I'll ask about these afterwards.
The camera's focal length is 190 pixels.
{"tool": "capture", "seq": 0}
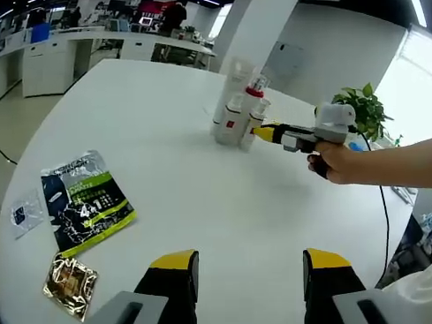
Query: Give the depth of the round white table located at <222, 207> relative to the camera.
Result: 0.269 m
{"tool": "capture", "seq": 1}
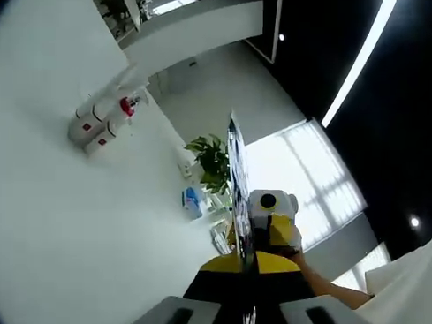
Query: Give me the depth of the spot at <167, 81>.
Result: 3.177 m
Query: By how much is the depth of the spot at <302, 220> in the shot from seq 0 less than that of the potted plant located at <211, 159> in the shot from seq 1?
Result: 0.827 m
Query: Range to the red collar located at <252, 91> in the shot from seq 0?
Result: 0.370 m
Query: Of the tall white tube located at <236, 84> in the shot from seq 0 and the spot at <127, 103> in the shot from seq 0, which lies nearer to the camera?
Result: the tall white tube located at <236, 84> in the shot from seq 0
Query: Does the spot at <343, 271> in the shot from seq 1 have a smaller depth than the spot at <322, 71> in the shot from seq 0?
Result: yes
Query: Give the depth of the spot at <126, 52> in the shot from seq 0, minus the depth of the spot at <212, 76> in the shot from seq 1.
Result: -1.405 m
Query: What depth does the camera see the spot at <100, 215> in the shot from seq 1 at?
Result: 0.288 m
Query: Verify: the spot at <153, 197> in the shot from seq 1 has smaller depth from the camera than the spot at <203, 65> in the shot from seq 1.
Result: yes
